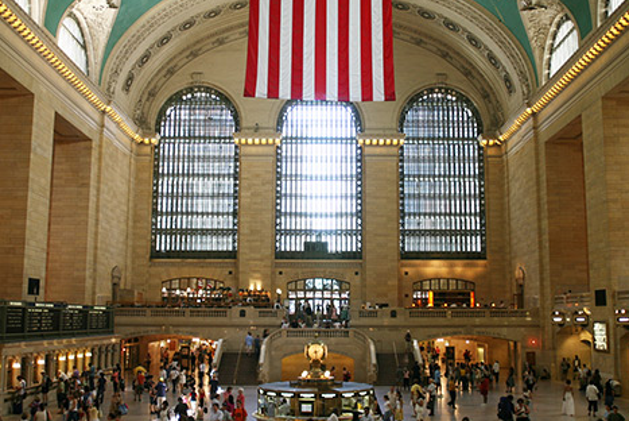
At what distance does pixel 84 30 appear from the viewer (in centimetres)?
3203

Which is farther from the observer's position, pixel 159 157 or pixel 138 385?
pixel 159 157

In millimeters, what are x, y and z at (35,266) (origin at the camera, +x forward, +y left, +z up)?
(27365, 11049, -2218)

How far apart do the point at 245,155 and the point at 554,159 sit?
60.2 feet

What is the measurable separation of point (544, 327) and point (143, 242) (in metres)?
23.7

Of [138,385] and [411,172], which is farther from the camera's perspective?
[411,172]

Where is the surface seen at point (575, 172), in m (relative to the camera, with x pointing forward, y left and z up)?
(33.55, -12.86, 1.89)

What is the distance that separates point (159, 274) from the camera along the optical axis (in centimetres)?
4202

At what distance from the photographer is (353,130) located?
43.7m

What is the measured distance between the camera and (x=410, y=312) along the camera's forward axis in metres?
34.1

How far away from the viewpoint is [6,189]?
26694 millimetres

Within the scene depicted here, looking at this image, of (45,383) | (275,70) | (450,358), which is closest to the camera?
(275,70)

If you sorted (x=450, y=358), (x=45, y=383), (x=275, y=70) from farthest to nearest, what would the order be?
(x=450, y=358), (x=45, y=383), (x=275, y=70)

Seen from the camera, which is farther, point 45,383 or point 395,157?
point 395,157

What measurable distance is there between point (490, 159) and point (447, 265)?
707cm

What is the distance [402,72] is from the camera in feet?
141

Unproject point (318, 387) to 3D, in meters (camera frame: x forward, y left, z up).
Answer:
(16.27, -0.10, -4.21)

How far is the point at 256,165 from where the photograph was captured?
42.3 metres

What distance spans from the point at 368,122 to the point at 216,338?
666 inches

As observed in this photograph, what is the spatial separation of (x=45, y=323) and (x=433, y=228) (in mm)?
25452

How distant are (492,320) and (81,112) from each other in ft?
73.5

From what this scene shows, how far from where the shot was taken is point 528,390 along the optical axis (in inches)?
956

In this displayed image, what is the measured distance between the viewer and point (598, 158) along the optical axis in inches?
1084
